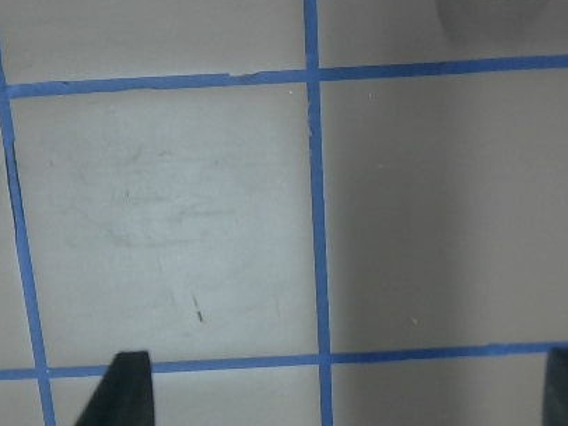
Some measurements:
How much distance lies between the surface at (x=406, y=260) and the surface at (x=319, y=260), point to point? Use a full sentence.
The direct distance between the surface at (x=406, y=260) and the surface at (x=319, y=260) works out to 7.0 cm.
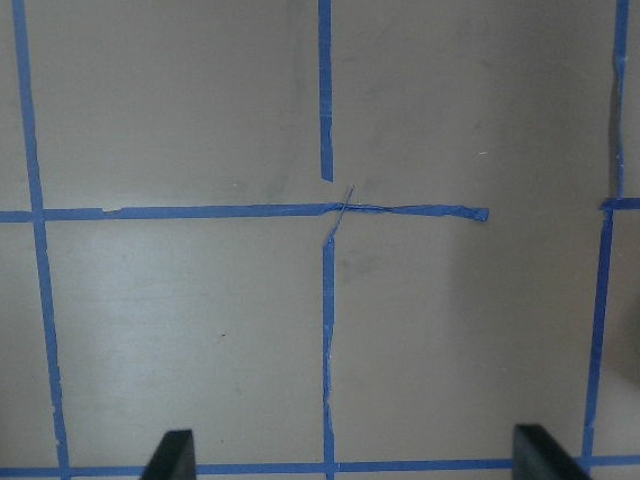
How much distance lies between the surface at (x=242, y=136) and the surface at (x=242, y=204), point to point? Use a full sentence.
The direct distance between the surface at (x=242, y=136) and the surface at (x=242, y=204) works out to 5.5 cm.
